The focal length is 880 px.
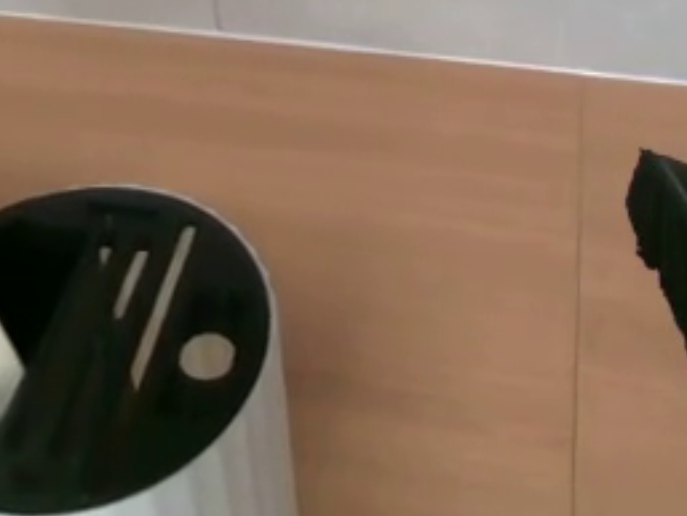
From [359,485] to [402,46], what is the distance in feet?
1.32

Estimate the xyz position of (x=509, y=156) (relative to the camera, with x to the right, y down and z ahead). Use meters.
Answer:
(0.128, -0.081, 0.711)

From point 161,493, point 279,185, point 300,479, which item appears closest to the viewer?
point 161,493

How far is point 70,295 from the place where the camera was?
0.33m

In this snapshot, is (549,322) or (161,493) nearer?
(161,493)

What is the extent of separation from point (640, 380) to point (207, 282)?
13.39 inches

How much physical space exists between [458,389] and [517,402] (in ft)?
0.12

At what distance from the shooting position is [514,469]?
0.53 m

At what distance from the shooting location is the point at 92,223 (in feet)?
1.14

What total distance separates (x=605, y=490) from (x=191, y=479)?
304mm

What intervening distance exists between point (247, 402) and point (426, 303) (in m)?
0.32

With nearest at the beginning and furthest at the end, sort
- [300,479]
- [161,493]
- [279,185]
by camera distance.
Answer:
[161,493]
[300,479]
[279,185]

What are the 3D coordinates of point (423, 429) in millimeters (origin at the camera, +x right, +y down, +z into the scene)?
(45, 101, 540)

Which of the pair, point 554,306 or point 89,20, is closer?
point 554,306

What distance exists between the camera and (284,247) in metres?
0.64

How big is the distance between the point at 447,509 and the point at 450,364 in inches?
3.91

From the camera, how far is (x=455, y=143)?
727 mm

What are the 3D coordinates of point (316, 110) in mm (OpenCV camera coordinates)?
(-25, -127, 756)

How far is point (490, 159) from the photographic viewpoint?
708mm

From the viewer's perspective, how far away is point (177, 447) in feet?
0.95

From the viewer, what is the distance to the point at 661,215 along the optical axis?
127 mm

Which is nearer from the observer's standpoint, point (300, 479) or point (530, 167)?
point (300, 479)

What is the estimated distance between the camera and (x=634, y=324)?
60.2cm
